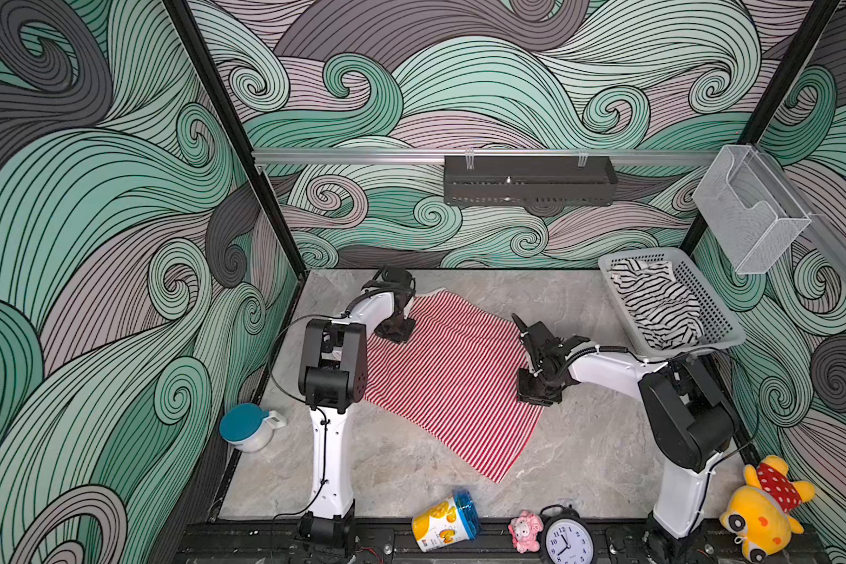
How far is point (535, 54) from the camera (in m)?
0.816
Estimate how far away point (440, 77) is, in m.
0.845
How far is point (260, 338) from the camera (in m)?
1.053
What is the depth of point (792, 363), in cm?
83.5
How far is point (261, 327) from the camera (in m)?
1.056
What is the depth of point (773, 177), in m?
0.833
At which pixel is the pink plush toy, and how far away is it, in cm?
(525, 530), 73.4 cm
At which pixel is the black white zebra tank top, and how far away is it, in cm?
(666, 312), 107.8 cm
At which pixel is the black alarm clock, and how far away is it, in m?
(569, 546), 0.731 m
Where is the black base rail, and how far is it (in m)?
(256, 546), 0.764 m
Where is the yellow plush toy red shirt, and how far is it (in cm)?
(760, 515), 71.8 cm
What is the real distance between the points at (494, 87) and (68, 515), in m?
1.031
